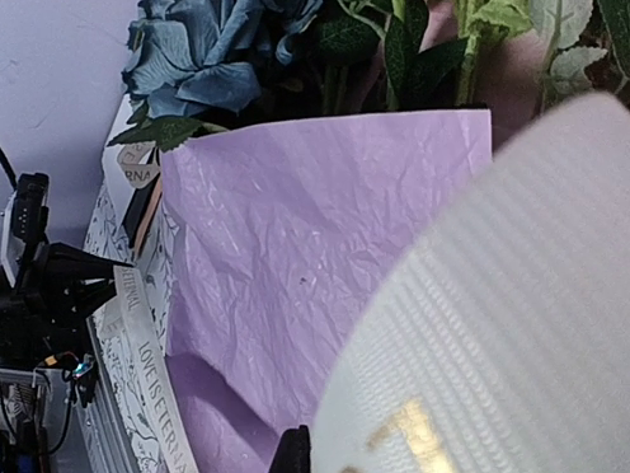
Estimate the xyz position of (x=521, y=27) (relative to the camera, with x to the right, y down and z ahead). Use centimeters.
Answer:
(8.0, -8.0, 14.1)

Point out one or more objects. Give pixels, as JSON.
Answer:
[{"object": "ribbon", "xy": [559, 341]}]

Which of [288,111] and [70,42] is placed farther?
[70,42]

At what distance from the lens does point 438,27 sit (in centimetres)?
18.5

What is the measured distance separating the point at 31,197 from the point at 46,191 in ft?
0.07

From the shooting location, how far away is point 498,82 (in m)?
0.15

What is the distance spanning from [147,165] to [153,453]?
27.2 centimetres

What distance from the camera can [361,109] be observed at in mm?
218

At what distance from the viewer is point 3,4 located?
1.544ft

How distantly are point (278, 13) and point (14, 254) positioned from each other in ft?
0.91

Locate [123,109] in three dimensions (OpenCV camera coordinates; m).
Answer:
(-0.301, -0.198, 0.617)

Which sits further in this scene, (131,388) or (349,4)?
(131,388)

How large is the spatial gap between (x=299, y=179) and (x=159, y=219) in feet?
0.88

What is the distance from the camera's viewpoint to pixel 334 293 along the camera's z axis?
0.553 feet

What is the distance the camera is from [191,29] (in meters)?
0.21

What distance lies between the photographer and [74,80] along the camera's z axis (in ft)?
1.95

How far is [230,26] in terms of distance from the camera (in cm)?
19.9

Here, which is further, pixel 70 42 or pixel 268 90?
pixel 70 42
